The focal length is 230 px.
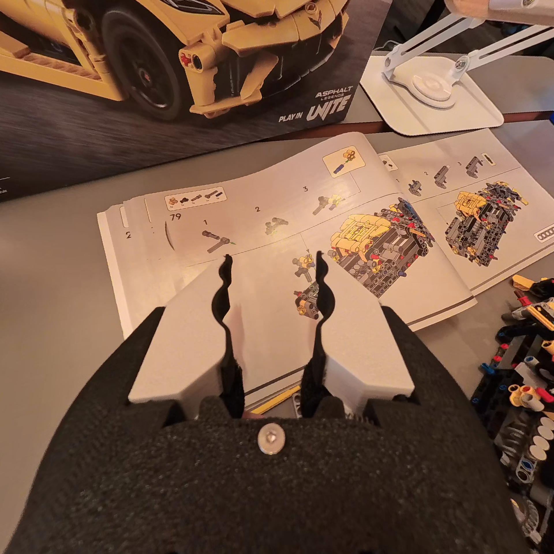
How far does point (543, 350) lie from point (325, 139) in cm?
30.3

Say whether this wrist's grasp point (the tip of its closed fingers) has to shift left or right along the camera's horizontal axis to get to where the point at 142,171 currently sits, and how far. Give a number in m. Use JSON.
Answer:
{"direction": "left", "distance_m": 0.127}

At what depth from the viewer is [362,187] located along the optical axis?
213 mm

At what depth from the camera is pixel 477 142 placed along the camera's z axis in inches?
13.06

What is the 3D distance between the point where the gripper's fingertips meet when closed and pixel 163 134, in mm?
153

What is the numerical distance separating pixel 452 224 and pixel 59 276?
0.378 meters

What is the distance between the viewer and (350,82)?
0.815 ft

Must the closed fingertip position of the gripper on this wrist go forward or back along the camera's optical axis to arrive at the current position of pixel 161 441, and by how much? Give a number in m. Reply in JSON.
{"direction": "back", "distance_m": 0.104}

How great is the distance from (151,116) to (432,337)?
0.995ft

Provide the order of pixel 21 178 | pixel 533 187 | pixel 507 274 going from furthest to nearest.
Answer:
pixel 533 187, pixel 507 274, pixel 21 178

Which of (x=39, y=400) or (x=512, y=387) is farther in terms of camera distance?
(x=512, y=387)

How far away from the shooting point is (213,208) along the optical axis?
0.217m

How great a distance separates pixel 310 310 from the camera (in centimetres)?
19.6

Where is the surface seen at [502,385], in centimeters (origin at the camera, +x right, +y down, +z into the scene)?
(17.9, 8.6, 18.4)

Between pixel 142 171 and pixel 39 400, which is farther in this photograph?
pixel 142 171

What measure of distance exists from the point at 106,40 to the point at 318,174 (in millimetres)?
170

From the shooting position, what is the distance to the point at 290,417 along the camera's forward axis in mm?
168

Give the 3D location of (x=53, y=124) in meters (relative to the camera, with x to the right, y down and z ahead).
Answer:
(-0.153, -0.104, 0.159)

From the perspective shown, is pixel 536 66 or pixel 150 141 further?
pixel 536 66

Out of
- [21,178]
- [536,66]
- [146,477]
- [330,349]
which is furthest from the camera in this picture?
[536,66]

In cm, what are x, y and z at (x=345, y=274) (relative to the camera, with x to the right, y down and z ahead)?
(3.3, -0.1, 11.2)

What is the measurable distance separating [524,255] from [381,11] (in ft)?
0.953

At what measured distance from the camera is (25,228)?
0.182 metres

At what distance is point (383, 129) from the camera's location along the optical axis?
12.33 inches

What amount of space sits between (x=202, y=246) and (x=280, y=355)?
0.371 feet

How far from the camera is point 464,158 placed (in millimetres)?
313

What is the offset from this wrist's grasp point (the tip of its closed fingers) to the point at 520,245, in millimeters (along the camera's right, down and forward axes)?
(285, -22, 119)
